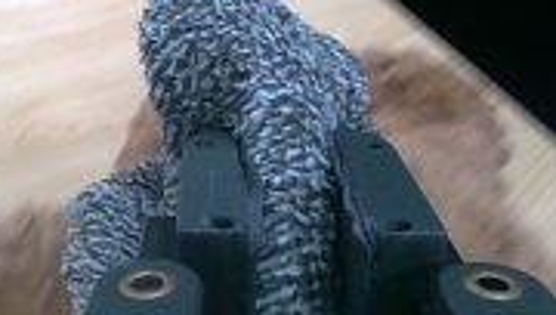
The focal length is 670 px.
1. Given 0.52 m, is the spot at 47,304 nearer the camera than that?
Yes
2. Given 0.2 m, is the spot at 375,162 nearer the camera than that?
Yes
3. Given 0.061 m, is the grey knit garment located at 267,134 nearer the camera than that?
No
